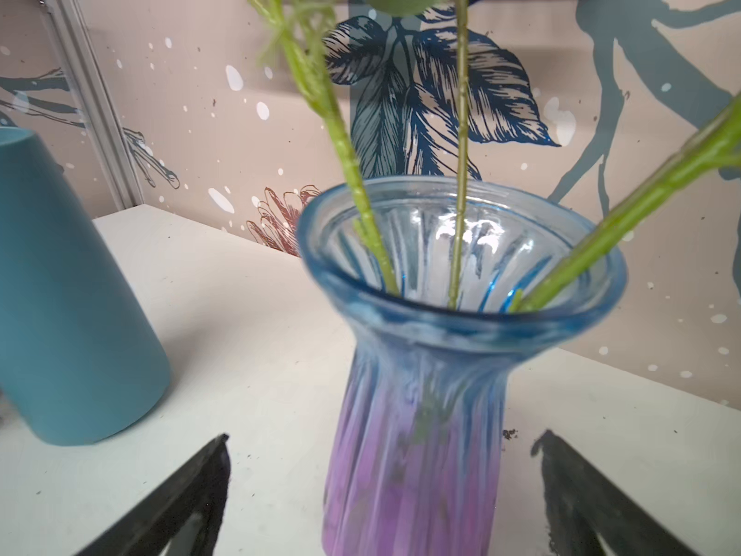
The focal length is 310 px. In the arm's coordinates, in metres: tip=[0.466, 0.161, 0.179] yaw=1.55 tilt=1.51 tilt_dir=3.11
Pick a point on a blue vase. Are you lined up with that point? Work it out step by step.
Blue vase: pixel (43, 307)
Spot straight below the gripper: below the image
Gap right in the image ≈ -0.214 m
Gap up in the image ≈ 0.109 m
Image right, in the arm's axes = (cos(yaw), sin(yaw)) = (cos(1.55), sin(1.55)) = (0.021, 1.000)
Image up, in the arm's axes = (-sin(yaw), cos(yaw)) = (-1.000, 0.021)
Move = gap right * image right + gap up * image up = -0.214 * (0.021, 1.000) + 0.109 * (-1.000, 0.021) = (-0.113, -0.212) m
New position = tip + move = (0.466, 0.161) + (-0.113, -0.212) = (0.353, -0.051) m
Distance to move = sqrt((-0.113)^2 + (-0.212)^2) = 0.240 m
Lined up (within 0.02 m)? 0.240 >= 0.02, so no
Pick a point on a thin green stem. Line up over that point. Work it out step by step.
Thin green stem: pixel (463, 33)
Spot straight below the gripper: below the image
Gap right in the image ≈ 0.073 m
Gap up in the image ≈ 0.331 m
Image right, in the arm's axes = (cos(yaw), sin(yaw)) = (cos(1.55), sin(1.55)) = (0.021, 1.000)
Image up, in the arm's axes = (-sin(yaw), cos(yaw)) = (-1.000, 0.021)
Move = gap right * image right + gap up * image up = 0.073 * (0.021, 1.000) + 0.331 * (-1.000, 0.021) = (-0.329, 0.080) m
New position = tip + move = (0.466, 0.161) + (-0.329, 0.080) = (0.137, 0.241) m
Distance to move = sqrt((-0.329)^2 + 0.080^2) = 0.339 m
Lined up before moving (within 0.02 m)? 0.339 >= 0.02, so no
